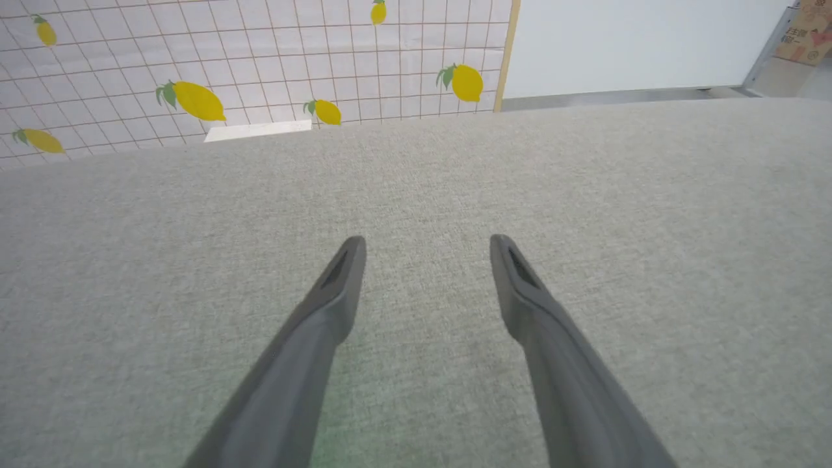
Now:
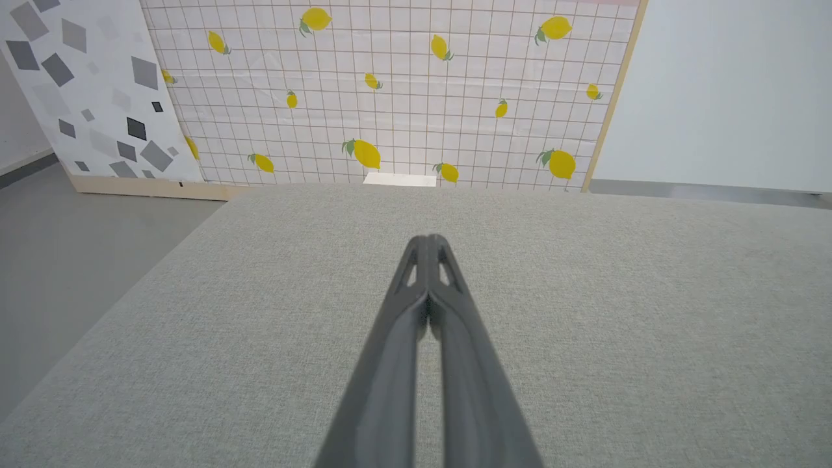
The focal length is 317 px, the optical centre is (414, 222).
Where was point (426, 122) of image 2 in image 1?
[275, 41]
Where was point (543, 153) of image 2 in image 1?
[443, 71]
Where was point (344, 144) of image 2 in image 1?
[159, 91]
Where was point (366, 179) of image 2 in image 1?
[209, 137]
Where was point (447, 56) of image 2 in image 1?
out of view
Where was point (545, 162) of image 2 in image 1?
[447, 83]
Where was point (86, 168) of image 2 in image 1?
out of view
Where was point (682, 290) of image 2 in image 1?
[749, 289]
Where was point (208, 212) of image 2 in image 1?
out of view
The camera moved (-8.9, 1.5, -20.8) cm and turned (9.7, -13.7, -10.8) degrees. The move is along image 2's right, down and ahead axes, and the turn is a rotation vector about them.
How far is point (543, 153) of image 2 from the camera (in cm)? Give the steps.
Match in image 1: (443, 71)
Lens distortion: small
With the camera's turn undone = (443, 71) rotated by (-9.7, 13.7, 10.8) degrees = (541, 140)
Disparity in y = 140 - 153 = -13 px
Pixels from centre = 140 - 222 = -82 px
Depth = (focal length * move down - pixels from centre * move ahead) / disparity = (317 * 1.5 - (-82) * (-20.8)) / (-13) = (475.5 - 1705.6) / (-13) = -1230.1 / (-13) = 94.6 cm
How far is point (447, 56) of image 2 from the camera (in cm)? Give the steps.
Match in image 1: out of view, so can't triangulate
Estimated depth: about 81.7 cm
